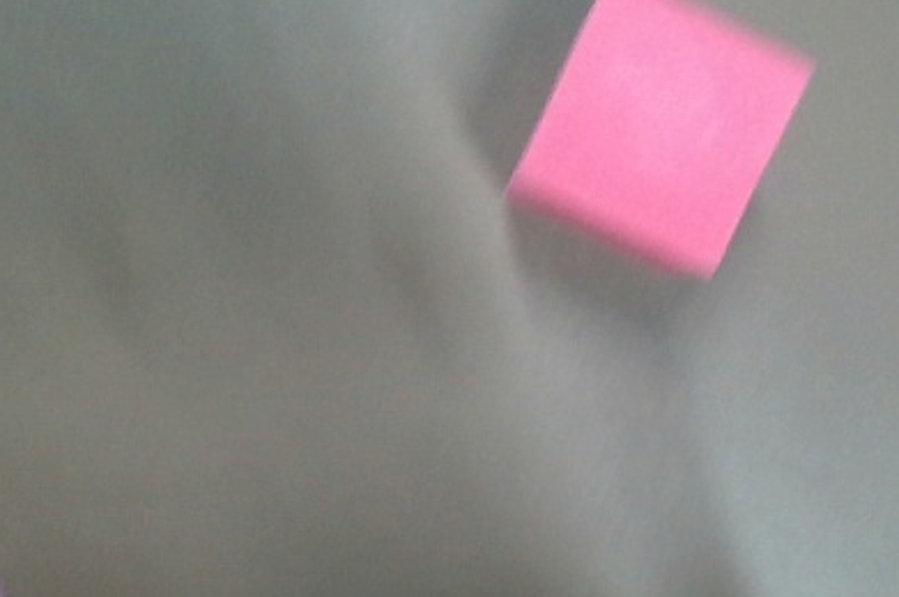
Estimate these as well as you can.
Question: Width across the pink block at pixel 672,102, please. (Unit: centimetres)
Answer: 5.9 cm

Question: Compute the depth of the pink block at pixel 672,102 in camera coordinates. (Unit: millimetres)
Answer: 232 mm

